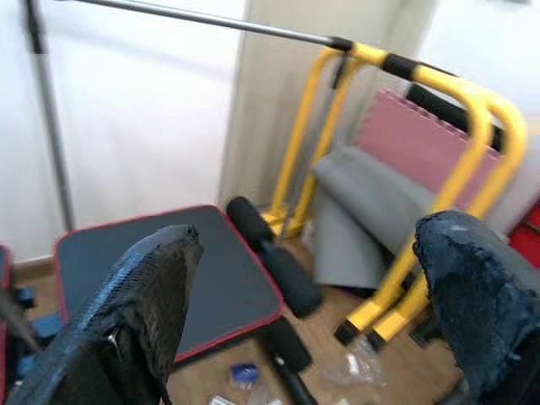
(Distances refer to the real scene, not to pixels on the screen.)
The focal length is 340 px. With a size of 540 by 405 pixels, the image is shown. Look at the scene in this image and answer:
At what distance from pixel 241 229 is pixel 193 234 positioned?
1.792 feet

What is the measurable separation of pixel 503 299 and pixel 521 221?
1.118m

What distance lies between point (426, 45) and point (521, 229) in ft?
2.217

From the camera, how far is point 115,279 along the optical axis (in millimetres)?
71

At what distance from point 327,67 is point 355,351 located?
2.856 feet

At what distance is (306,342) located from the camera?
98.7cm

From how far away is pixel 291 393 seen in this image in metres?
0.847

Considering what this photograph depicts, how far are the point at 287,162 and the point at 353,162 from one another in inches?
8.83

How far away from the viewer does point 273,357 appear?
88.1 centimetres

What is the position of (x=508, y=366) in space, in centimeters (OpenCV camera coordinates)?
(4.5, 3.2, 6.6)

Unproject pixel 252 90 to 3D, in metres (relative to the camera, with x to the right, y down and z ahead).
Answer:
(-0.057, -0.332, 1.063)

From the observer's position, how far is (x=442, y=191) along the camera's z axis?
84.6cm

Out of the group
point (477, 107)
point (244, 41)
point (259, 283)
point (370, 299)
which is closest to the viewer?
point (259, 283)

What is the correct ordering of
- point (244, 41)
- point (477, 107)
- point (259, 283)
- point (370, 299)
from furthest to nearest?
point (370, 299) > point (244, 41) > point (477, 107) > point (259, 283)

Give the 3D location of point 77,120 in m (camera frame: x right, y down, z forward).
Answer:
(-0.443, -0.179, 0.786)

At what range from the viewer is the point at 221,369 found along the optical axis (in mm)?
878

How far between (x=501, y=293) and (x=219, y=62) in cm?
92.2

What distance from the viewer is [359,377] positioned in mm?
910

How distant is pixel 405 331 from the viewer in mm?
1093

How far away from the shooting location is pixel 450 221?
91 millimetres

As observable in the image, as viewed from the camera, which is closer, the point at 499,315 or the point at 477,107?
the point at 499,315

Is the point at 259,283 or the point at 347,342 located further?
the point at 347,342

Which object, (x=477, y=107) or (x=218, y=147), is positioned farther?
(x=218, y=147)
